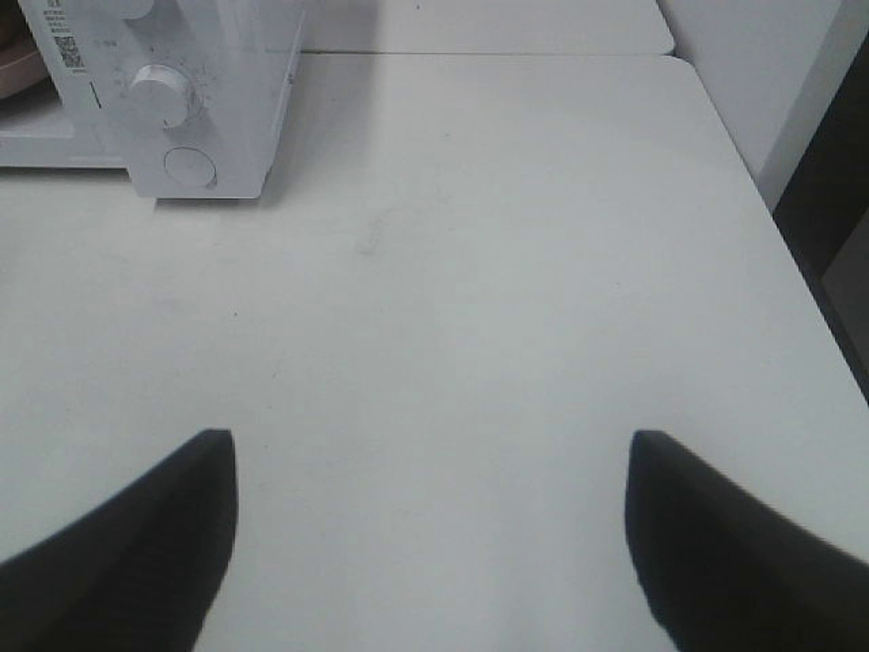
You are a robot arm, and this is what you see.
Tell me how much farther the gripper must advance to line up with the round button at 164,98.
Answer: around 13.8 inches
What planar nudge makes the fingers point straight at the round button at 164,98?
Answer: 6.4 inches to the left, 1.5 inches up
